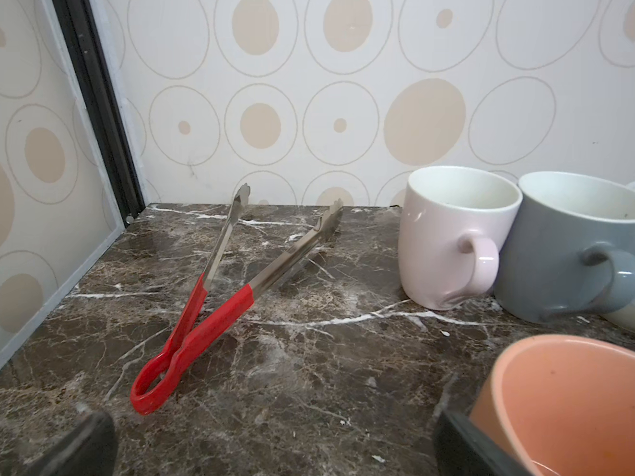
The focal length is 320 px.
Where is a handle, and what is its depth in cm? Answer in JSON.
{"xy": [474, 242], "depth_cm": 21.6}
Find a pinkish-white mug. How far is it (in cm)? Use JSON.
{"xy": [441, 228], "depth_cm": 23.8}
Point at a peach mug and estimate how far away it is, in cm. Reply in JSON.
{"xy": [627, 435], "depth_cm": 14.5}
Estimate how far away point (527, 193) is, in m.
0.238
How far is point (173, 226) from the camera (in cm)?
42.8
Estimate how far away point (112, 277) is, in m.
0.347
